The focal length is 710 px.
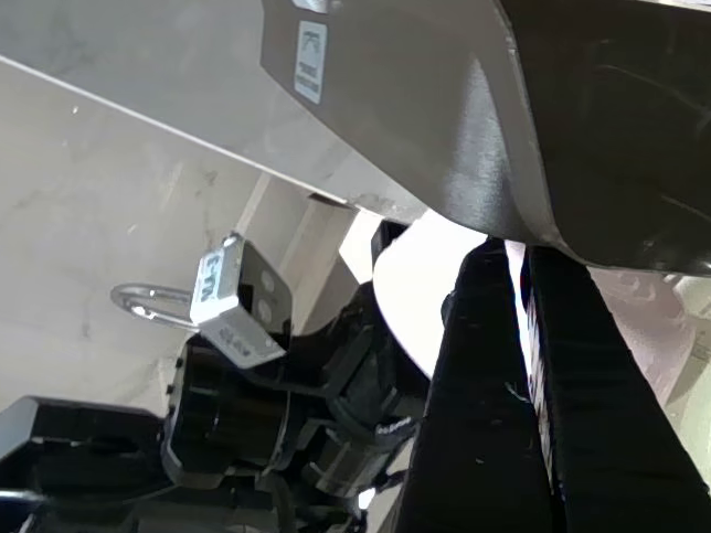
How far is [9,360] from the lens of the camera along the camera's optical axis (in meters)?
1.419

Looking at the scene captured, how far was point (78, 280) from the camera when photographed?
1382 millimetres

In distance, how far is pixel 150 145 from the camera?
4.280 ft

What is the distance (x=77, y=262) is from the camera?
4.489 feet

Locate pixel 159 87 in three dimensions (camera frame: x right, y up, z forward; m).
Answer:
(-0.180, 0.168, 0.717)

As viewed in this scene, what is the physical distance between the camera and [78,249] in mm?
1361

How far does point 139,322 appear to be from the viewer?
143.2cm

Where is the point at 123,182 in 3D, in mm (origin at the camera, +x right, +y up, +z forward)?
(-396, 144, 1329)

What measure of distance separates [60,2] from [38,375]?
3.081ft

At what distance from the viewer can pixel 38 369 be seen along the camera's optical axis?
1435 mm

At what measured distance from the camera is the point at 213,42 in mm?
714

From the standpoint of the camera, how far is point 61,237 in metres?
1.345

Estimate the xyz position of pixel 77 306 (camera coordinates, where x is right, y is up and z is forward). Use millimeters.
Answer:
(-498, -75, 1399)
